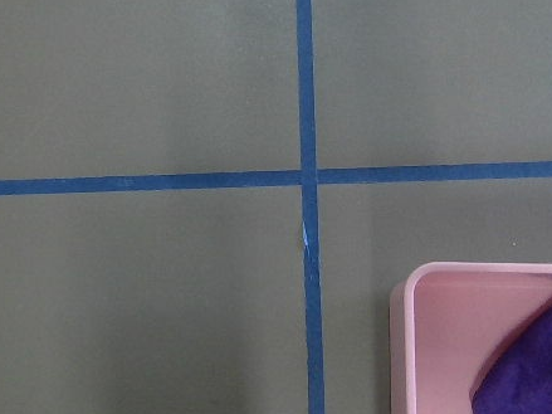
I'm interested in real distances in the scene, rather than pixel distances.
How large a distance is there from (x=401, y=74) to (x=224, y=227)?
0.154 m

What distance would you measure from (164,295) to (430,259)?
17.2 centimetres

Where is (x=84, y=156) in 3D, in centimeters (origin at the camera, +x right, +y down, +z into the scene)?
(-12.7, -3.4, 38.5)

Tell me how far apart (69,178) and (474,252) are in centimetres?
26.7

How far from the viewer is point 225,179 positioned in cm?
38.1

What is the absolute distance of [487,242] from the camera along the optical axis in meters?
0.371

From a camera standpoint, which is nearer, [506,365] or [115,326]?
[506,365]

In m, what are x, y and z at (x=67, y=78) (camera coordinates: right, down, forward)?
(-0.142, -0.087, 0.391)

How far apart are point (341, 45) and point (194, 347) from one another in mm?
220

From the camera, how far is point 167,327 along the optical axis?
0.372 m

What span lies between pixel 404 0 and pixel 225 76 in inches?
5.14

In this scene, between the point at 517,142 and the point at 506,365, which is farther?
the point at 517,142

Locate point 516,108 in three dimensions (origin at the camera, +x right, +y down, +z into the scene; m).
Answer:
(0.156, -0.064, 0.380)

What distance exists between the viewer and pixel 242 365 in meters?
0.368

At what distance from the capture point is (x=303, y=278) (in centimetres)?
37.2

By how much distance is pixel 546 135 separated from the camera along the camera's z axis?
37.7 cm

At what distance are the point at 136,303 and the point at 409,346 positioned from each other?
18.4 centimetres

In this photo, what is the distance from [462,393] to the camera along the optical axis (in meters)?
0.358

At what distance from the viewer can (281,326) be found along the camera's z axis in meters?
0.370

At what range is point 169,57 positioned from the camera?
0.391 meters
